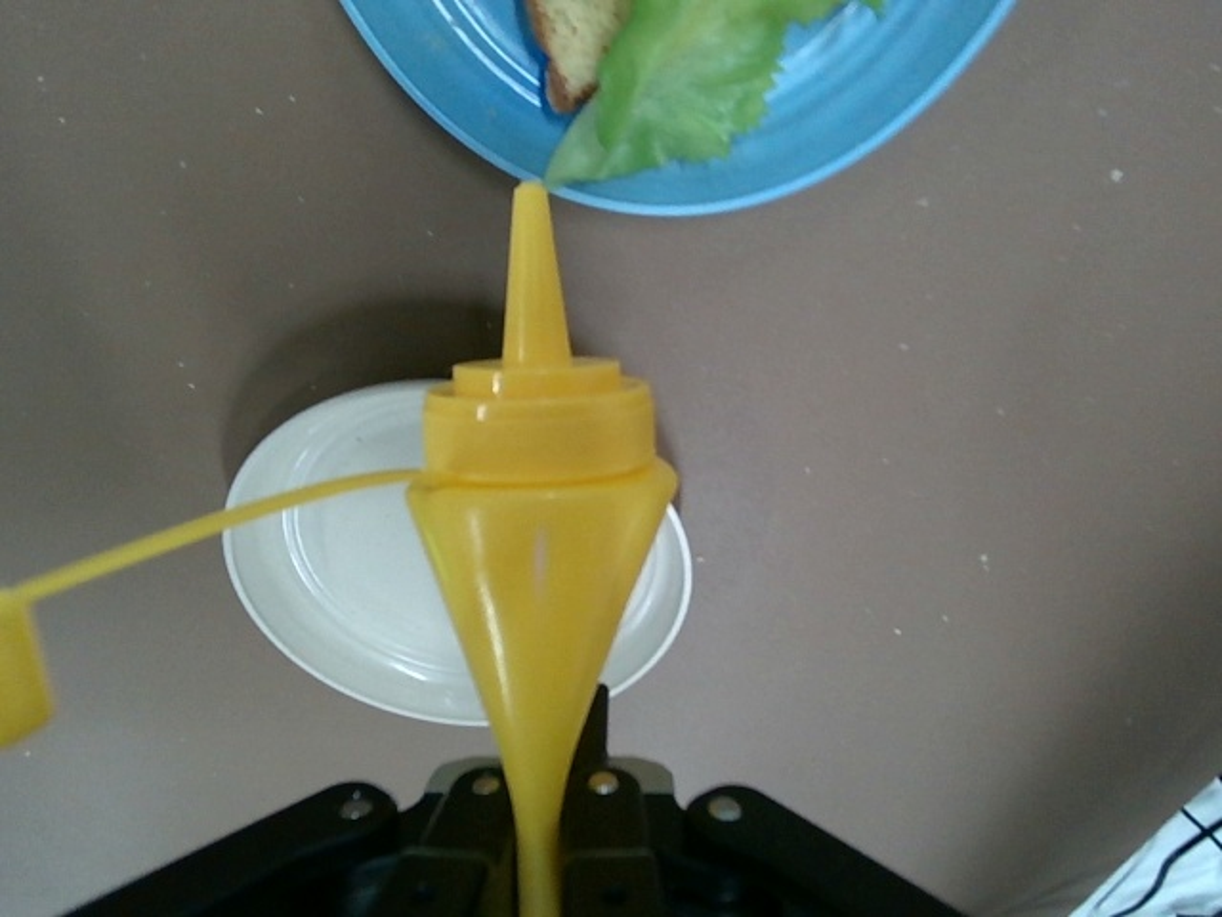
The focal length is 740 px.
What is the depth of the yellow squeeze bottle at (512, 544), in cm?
11.4
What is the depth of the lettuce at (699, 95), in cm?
22.0
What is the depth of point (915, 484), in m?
0.32
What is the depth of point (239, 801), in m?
0.47
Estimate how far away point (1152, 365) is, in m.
0.29
